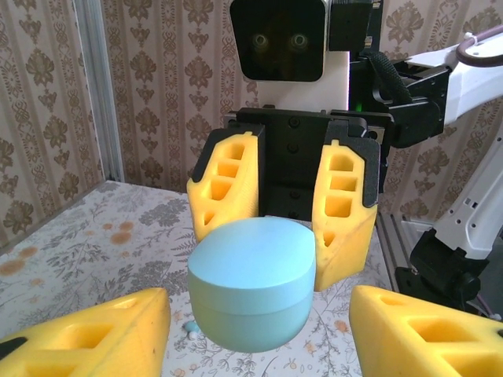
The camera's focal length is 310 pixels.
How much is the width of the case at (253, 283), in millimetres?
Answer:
36 millimetres.
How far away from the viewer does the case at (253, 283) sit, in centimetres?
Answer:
7.8 centimetres.
